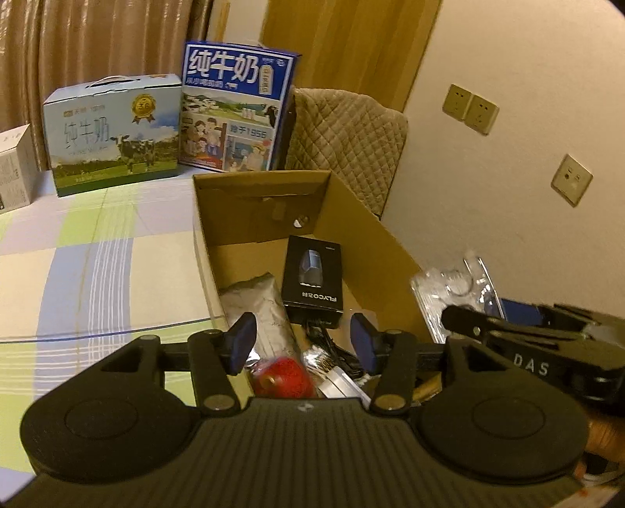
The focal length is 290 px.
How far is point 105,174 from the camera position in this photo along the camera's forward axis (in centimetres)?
45.8

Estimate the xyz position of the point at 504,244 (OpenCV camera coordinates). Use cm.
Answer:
(50.1, -1.0, 61.1)

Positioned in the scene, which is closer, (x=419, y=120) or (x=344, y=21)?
(x=344, y=21)

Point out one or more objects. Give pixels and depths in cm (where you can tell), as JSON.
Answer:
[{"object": "small white box", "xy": [14, 168]}, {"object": "checked bedspread", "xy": [98, 266], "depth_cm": 35.0}, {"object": "black FLYCO package", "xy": [315, 278], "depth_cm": 37.6}, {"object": "silver foil pouch", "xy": [254, 309]}, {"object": "cow", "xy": [133, 148], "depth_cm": 46.2}, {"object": "open cardboard box", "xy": [375, 231], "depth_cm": 36.4}]

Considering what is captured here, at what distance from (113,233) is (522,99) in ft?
2.941

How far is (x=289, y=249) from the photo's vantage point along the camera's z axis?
0.407 meters

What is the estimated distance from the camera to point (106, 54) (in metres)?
0.876

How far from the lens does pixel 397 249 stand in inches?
13.08

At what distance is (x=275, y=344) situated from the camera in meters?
0.285

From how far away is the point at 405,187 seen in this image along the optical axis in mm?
880

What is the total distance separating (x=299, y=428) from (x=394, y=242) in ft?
1.005

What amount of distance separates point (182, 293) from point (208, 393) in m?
0.332

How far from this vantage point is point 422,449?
4.4 cm

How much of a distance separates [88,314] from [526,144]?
89.3 centimetres

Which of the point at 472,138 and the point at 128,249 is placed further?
the point at 472,138

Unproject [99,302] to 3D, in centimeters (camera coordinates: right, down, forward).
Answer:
(-27.2, 7.1, 31.2)

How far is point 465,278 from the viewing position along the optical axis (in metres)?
0.204

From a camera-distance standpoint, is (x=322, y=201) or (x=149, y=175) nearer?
(x=322, y=201)
